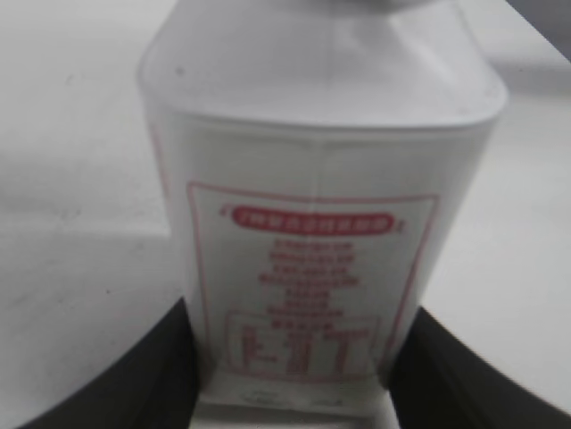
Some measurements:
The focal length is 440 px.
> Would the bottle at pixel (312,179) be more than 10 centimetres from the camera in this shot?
no
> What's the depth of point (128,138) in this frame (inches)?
6.9 inches
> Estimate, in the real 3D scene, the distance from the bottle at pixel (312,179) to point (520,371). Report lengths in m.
0.100 metres
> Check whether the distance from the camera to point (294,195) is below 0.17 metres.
yes
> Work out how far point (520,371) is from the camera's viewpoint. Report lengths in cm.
12.8 centimetres
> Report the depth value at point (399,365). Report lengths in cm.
9.4 centimetres
